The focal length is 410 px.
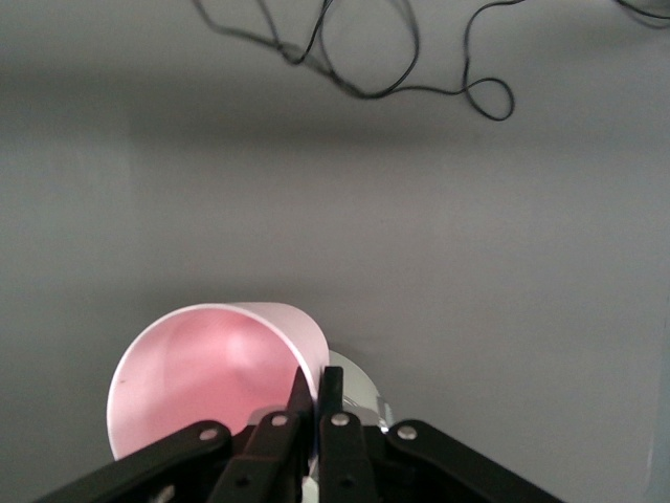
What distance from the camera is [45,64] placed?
518 millimetres

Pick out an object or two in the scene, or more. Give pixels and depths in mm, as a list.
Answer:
- pink cup [208, 383]: 206 mm

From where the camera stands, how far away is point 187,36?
20.47 inches

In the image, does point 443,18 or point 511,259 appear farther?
point 511,259

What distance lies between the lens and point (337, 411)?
12.6 centimetres

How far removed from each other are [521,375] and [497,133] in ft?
1.164

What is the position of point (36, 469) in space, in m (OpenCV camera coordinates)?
(-0.446, 0.320, 0.595)

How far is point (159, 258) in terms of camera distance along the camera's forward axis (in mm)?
558

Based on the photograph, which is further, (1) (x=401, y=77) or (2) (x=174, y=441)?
(1) (x=401, y=77)

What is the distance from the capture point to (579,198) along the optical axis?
0.568 metres

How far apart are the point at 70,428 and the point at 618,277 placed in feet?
2.726

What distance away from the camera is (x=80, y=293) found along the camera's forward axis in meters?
0.560

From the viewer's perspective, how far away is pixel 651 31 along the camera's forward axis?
541mm

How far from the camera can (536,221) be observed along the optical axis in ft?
1.873

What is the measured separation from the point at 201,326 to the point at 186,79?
1.437 feet

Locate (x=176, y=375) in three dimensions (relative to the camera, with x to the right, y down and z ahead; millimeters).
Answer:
(-75, 57, 187)

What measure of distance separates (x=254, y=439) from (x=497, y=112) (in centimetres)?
55.5

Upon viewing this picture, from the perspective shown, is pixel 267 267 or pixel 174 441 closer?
pixel 174 441
